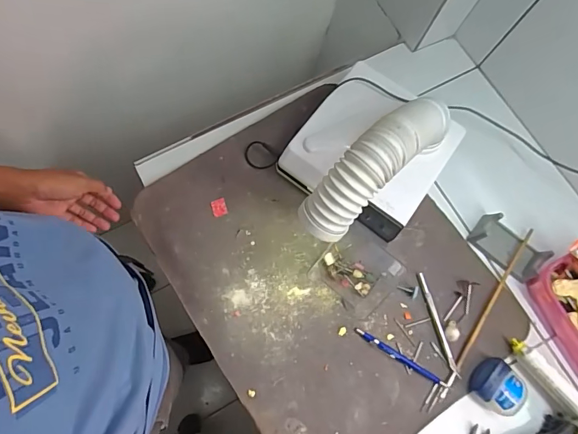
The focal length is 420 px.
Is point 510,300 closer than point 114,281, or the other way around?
point 114,281

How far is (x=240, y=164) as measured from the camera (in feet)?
2.123

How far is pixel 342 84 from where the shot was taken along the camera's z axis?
616mm

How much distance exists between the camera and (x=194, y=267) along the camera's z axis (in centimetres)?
60.0

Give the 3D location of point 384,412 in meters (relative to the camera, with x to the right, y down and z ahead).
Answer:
(0.121, 0.252, 0.580)

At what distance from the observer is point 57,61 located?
2.421ft

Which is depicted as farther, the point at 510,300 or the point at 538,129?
the point at 538,129

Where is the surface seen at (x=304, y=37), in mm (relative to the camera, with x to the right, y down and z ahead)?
(29, -376, 856)

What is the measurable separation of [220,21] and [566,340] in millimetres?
771

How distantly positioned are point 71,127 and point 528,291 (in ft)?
2.912

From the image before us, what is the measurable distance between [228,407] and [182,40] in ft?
3.352

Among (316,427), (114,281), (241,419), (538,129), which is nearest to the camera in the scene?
(114,281)

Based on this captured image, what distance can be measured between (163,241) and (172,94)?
17.78 inches

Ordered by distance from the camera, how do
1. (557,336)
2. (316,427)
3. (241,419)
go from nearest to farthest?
1. (316,427)
2. (557,336)
3. (241,419)

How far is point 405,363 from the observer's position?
0.594m

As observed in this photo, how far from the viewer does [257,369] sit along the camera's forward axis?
1.886 feet

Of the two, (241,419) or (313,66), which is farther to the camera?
(241,419)

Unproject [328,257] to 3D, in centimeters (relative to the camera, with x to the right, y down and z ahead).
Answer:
(5.3, 5.4, 60.2)

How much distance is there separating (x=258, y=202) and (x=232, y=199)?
4.0cm

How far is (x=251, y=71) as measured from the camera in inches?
35.90

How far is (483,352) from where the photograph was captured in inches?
23.85

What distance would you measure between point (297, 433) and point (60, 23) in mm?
736

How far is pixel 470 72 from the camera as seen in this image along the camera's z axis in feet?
2.396
